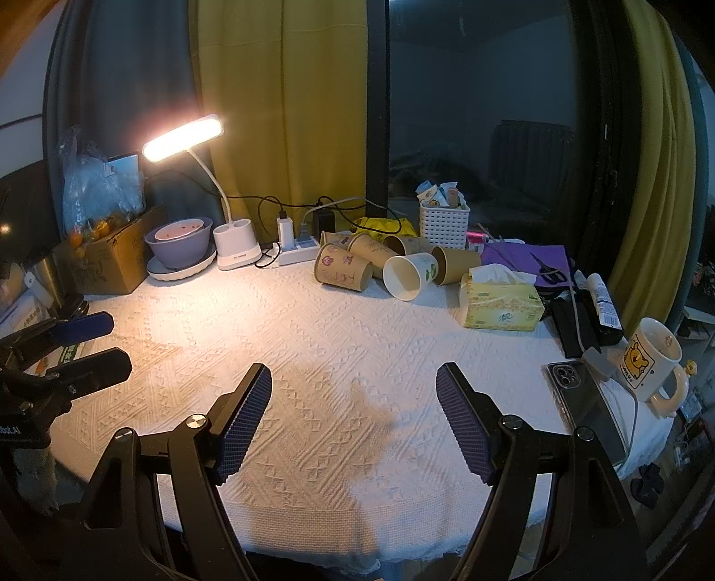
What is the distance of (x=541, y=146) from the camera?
70.3 centimetres

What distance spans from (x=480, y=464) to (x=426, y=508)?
0.169m

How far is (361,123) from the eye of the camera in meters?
0.520

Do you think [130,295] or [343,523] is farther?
[130,295]

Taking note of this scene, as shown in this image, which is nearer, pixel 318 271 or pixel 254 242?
pixel 318 271

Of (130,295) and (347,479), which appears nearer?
(347,479)

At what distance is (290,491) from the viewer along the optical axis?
0.185 meters

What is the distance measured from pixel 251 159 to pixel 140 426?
55.1 centimetres

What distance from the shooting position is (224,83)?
1.330 feet

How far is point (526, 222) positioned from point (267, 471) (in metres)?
1.078

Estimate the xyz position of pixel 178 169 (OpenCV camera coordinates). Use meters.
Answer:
(-0.423, -0.298, 0.508)

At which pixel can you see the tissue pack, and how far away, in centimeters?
(503, 306), 33.6 centimeters

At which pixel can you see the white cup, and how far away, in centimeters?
(409, 277), 42.7 centimeters

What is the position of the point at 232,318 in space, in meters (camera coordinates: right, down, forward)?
(-0.189, 0.038, 0.390)

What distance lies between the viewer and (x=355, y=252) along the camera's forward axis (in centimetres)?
48.1

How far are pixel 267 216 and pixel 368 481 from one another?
1.808 feet

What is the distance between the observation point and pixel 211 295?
17.34 inches

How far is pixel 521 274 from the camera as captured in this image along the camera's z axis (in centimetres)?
36.0

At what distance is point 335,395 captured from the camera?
0.275 m
